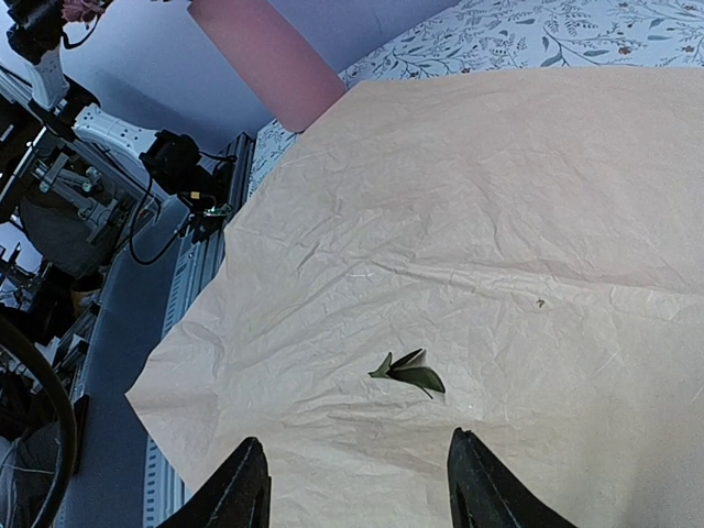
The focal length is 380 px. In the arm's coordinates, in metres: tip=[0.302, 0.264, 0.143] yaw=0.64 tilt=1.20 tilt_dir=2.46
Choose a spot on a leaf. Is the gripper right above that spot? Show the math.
Leaf: at (421, 376)
Going straight down, the gripper lands at: (483, 478)
Gap right in the image ≈ -0.031 m
Gap up in the image ≈ 0.073 m
Image right, in the arm's axes = (cos(yaw), sin(yaw)) = (cos(0.64), sin(0.64)) = (0.802, 0.597)
Image up, in the arm's axes = (-sin(yaw), cos(yaw)) = (-0.597, 0.802)
Move = gap right × image right + gap up × image up = -0.031 × (0.802, 0.597) + 0.073 × (-0.597, 0.802) = (-0.068, 0.040) m
Goal = tip + move = (0.302, 0.264) + (-0.068, 0.040) = (0.234, 0.304) m
Length of the move = √((-0.068)² + 0.040²) = 0.079 m
Lined up (within 0.02 m)? 0.079 ≥ 0.02, so no
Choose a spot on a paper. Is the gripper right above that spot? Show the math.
Paper: at (502, 222)
Going straight down, the gripper lands at: (483, 478)
Gap right in the image ≈ 0.049 m
Gap up in the image ≈ 0.177 m
Image right, in the arm's axes = (cos(yaw), sin(yaw)) = (cos(0.64), sin(0.64)) = (0.802, 0.597)
Image up, in the arm's axes = (-sin(yaw), cos(yaw)) = (-0.597, 0.802)
Move = gap right × image right + gap up × image up = 0.049 × (0.802, 0.597) + 0.177 × (-0.597, 0.802) = (-0.066, 0.171) m
Goal = tip + move = (0.302, 0.264) + (-0.066, 0.171) = (0.236, 0.435) m
Length of the move = √((-0.066)² + 0.171²) = 0.183 m
Lined up (within 0.02 m)? 0.183 ≥ 0.02, so no
